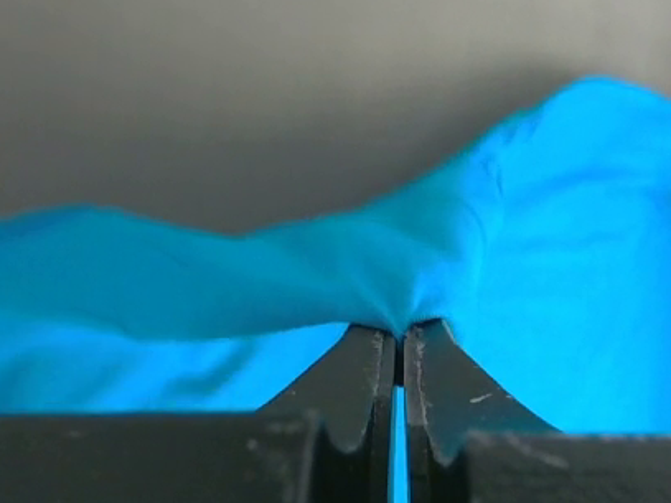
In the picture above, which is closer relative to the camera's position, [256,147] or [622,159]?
[256,147]

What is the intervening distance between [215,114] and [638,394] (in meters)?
0.36

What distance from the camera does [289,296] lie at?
0.869 feet

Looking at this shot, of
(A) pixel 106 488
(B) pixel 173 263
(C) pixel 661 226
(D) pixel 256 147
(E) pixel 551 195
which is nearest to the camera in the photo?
(A) pixel 106 488

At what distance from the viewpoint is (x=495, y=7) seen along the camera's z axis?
1.177ft

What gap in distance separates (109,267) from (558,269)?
26.7 cm

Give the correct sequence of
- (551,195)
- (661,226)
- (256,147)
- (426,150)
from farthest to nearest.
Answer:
(661,226), (551,195), (426,150), (256,147)

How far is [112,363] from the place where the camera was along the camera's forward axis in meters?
0.26

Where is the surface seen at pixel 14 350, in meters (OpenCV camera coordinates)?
(-0.115, 0.035, 0.243)

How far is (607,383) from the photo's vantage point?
0.43 meters

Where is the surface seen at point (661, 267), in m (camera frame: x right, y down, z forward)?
(0.239, 0.012, 0.451)

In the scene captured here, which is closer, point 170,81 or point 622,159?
point 170,81

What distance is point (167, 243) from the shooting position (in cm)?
25.6

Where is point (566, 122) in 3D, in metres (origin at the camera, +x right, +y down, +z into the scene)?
(0.138, -0.077, 0.372)

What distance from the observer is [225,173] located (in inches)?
11.39

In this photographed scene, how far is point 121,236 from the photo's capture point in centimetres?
25.1

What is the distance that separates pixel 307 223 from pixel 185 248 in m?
0.05

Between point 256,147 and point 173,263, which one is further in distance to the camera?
point 256,147

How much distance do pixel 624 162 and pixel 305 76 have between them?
0.23 m

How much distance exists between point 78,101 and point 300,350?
136 mm

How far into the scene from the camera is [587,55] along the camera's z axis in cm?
40.1

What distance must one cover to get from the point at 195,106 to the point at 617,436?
26.9cm

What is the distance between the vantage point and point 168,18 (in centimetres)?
27.2
